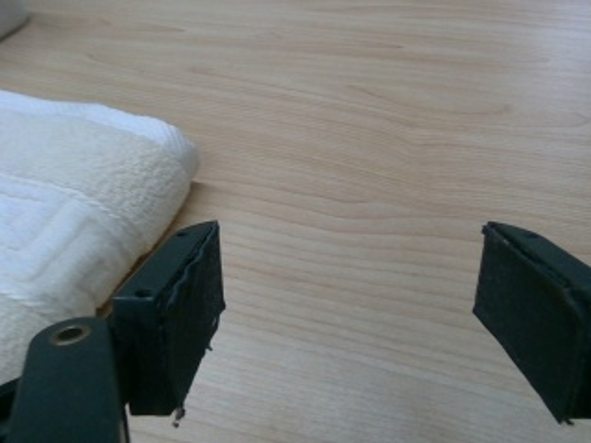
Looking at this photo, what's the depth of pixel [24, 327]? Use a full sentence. As far as I can tell, pixel [24, 327] is 129 millimetres from the camera.
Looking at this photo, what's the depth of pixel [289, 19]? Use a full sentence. As far as I can tell, pixel [289, 19] is 326 millimetres from the camera.
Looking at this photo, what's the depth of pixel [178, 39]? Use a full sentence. As far as I can tell, pixel [178, 39] is 318 millimetres from the camera.
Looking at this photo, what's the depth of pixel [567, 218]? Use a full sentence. As far as I can tell, pixel [567, 218] is 175 millimetres from the camera.
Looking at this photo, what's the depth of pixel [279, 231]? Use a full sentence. As far as I can tell, pixel [279, 231] is 186 millimetres from the camera.
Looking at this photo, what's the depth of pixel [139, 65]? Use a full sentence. As far as I can tell, pixel [139, 65] is 297 millimetres from the camera.
